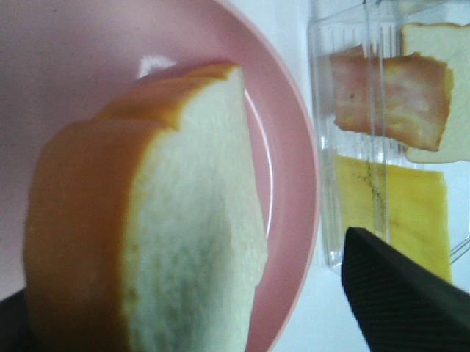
In 3D, how far are the fingertips from the bacon strip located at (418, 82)? Answer: 11.8 cm.
